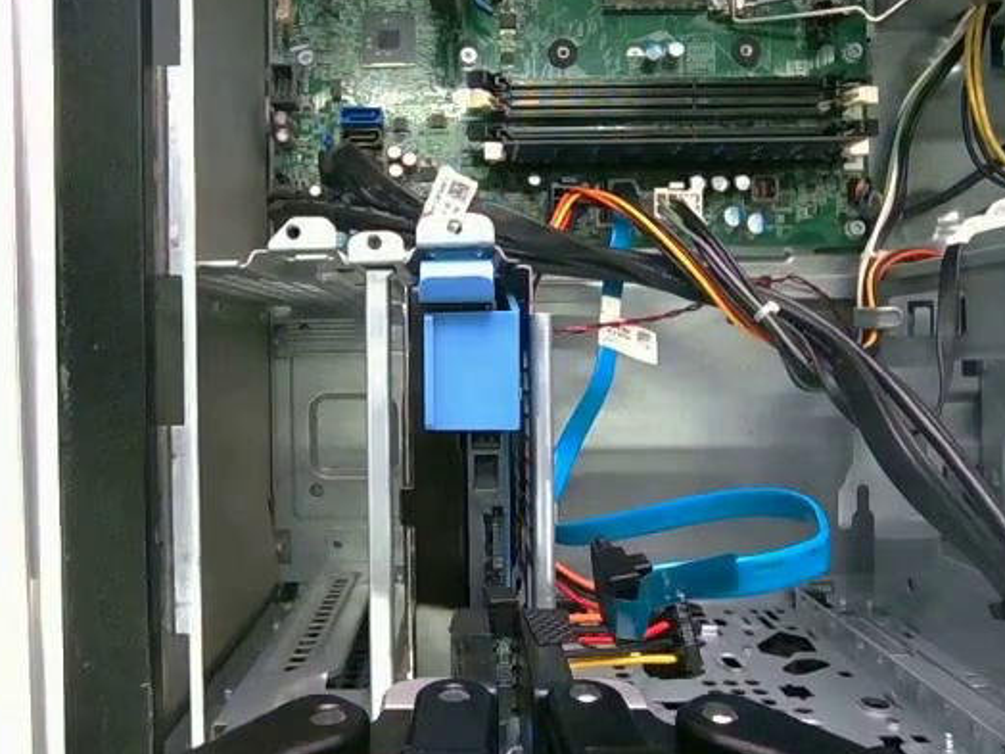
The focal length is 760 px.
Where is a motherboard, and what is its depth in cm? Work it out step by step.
Position in the image: (536, 39)
Edge pixels: (271, 66), (867, 66)
Span in pixels = 867 - 271 = 596 px
True span ≈ 24.1 cm
Depth = focal length · true span / span in pixels = 760 · 24.1 / 596 = 30.7 cm
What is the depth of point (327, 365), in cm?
32.4
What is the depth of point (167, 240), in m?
0.16
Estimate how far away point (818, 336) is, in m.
0.25
